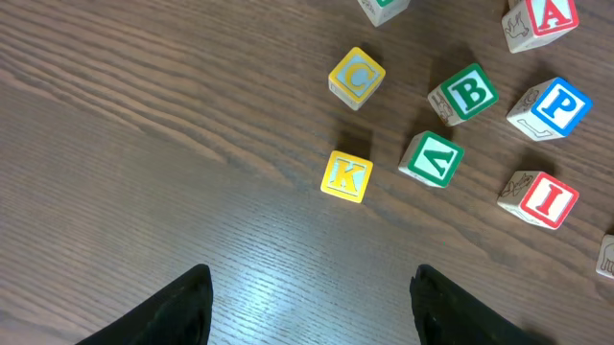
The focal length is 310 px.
Turn the picture a full 360 degrees. Is the green-faced cube near (465, 95) now to the right or left of the yellow cube near (348, 168)?
right
If the aim is to nudge the green-faced cube near (465, 95) so it ends up further from the yellow cube near (348, 168), should the gripper contact the green-faced cube near (465, 95) on its left or right side from the camera's perspective?
left
After spinning the image half a turn, is the red-faced cube near (538, 197) on the left-hand side?
yes
